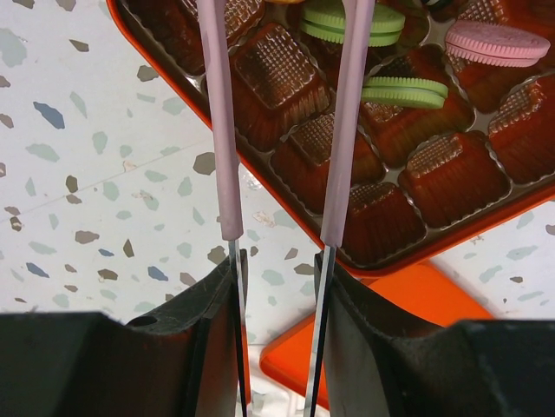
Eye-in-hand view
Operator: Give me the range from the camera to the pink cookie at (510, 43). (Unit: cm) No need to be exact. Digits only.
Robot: 13
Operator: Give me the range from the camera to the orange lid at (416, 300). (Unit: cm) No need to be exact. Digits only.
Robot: 27
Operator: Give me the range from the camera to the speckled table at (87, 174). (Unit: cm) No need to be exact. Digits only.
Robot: 23
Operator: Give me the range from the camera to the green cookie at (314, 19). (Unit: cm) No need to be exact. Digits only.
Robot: 13
